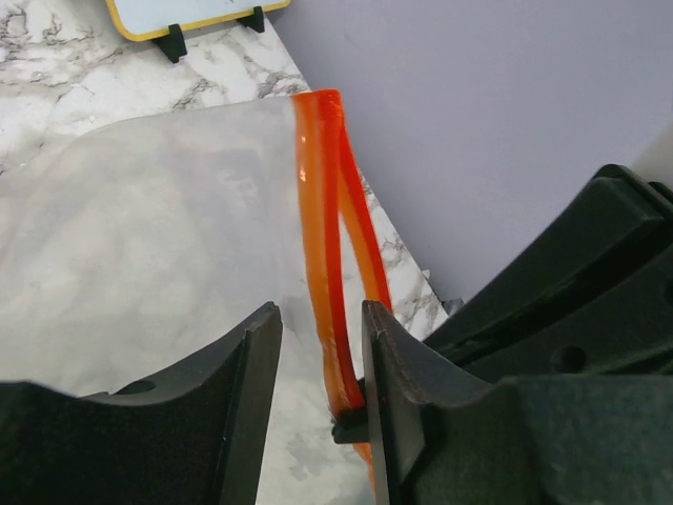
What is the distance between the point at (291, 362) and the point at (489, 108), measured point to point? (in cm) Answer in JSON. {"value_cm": 43.0}
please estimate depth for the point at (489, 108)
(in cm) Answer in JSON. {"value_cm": 56.7}
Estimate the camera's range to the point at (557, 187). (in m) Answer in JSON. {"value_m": 0.580}
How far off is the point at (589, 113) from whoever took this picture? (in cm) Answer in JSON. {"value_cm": 51.1}
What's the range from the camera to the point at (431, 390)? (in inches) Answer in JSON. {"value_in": 2.8}
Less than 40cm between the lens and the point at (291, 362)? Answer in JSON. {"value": false}
